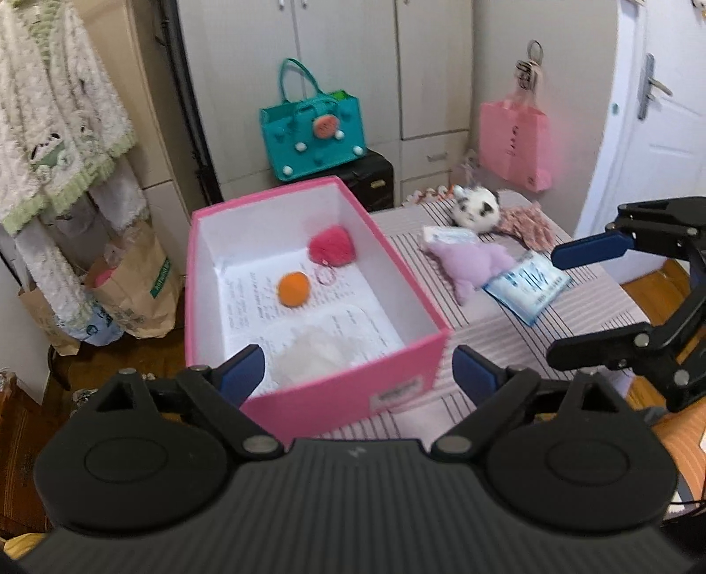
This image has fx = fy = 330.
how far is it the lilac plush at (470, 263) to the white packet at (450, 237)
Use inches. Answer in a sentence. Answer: The Euclidean distance from the lilac plush at (470, 263) to the white packet at (450, 237) measures 2.8 in.
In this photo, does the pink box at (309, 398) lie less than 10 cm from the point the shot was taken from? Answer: No
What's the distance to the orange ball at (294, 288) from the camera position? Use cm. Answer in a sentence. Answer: The orange ball at (294, 288) has a depth from the camera of 40.0 cm.
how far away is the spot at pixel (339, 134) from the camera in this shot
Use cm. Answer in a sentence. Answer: Seen from the camera, the spot at pixel (339, 134) lies at a depth of 91.6 cm.
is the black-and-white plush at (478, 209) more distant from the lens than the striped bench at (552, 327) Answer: Yes
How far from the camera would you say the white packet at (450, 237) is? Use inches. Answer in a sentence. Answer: Seen from the camera, the white packet at (450, 237) lies at a depth of 18.5 in.
